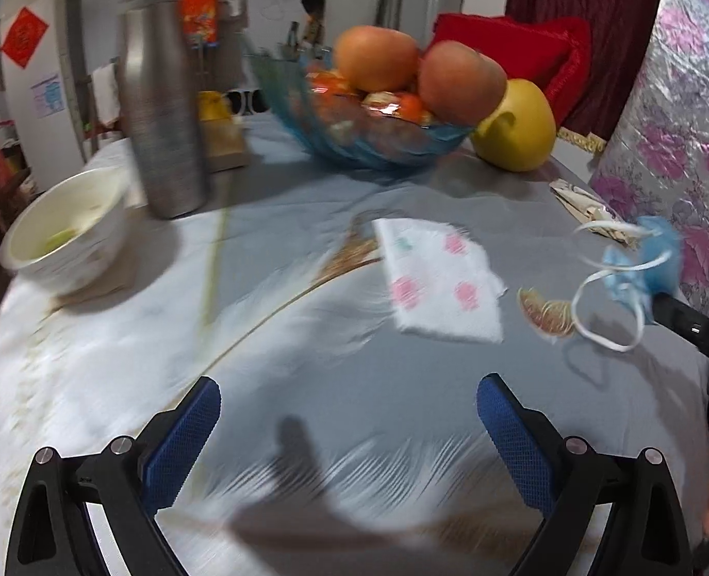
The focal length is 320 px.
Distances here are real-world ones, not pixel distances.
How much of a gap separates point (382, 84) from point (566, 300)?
0.817ft

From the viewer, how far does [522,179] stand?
35.7 cm

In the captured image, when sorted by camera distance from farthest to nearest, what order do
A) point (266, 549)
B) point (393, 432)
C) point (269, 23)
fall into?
point (269, 23)
point (393, 432)
point (266, 549)

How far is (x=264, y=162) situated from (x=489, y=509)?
1.126 feet

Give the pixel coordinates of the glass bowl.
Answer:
[375, 140]

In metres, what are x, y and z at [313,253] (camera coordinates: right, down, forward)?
(-0.028, -0.024, 0.216)

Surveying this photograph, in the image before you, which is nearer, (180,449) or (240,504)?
(180,449)

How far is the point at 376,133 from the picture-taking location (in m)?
0.259

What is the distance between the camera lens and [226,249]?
8.32 inches

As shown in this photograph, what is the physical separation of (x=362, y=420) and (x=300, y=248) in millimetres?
125

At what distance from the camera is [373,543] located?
105 millimetres

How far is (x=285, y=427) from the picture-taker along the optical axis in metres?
0.137

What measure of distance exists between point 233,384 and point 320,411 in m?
0.047

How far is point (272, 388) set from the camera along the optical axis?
0.149 m

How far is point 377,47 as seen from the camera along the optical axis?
22.8cm

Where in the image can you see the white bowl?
(65, 243)

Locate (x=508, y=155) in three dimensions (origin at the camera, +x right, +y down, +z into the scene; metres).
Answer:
(0.192, -0.164, 0.339)

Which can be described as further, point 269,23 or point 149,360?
point 269,23

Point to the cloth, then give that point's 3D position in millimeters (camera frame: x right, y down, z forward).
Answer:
(452, 388), at (53, 54, 160)

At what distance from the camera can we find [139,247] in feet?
0.671
